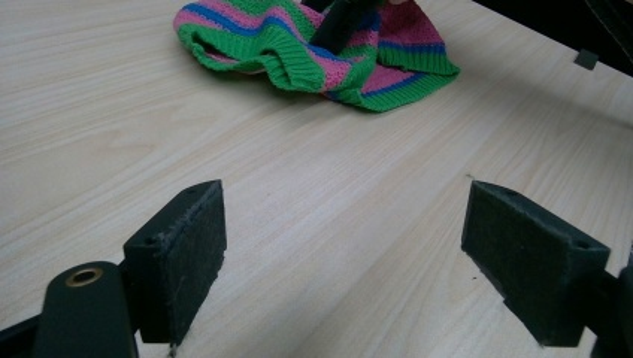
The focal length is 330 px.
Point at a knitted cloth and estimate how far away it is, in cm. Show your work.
Location: (245, 36)
Opposite edges: (194, 55), (445, 55)
Size in pixels = 445 - 194 = 251 px
Real size ≈ 20.3 cm
Distance from the camera = focal length × real size / size in pixels = 330 × 20.3 / 251 = 26.7 cm
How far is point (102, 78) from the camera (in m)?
0.210
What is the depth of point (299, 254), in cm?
15.7
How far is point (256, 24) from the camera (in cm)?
25.4
